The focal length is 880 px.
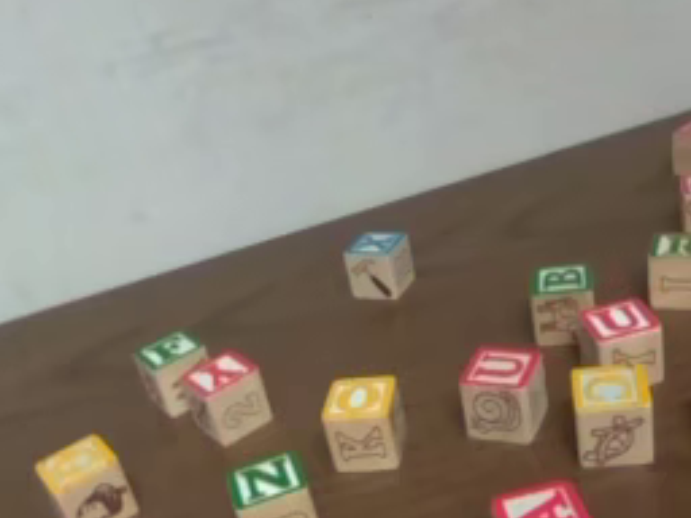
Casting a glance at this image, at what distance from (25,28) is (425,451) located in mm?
366

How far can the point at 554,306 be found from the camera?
1.404 ft

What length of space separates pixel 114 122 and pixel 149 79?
3.6cm

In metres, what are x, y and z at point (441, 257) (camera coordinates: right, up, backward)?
(0.061, 0.000, -0.554)

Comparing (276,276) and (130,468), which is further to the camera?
(276,276)

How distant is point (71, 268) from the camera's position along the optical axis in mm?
611

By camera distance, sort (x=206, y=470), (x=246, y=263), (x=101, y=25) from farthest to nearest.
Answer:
(x=246, y=263) → (x=101, y=25) → (x=206, y=470)

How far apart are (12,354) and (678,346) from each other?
15.75 inches

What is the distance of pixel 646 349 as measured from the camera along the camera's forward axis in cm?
38.5

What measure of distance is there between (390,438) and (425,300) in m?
0.15

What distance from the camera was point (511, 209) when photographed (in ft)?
1.97

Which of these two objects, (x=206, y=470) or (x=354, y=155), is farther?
(x=354, y=155)

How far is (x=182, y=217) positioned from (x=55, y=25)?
0.476ft

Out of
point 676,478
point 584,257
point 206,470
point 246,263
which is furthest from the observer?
point 246,263

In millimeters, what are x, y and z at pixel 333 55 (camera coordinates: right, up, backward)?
(-7, 137, -610)

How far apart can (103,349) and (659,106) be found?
1.501 feet

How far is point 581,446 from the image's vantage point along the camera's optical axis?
1.142 ft

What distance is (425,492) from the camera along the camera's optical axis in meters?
0.36

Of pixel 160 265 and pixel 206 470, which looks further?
pixel 160 265

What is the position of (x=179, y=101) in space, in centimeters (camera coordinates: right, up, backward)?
(-10.9, 10.3, -59.4)

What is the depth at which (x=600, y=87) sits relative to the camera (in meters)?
0.67

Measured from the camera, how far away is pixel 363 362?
1.523ft

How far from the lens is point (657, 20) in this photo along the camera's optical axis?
26.15 inches
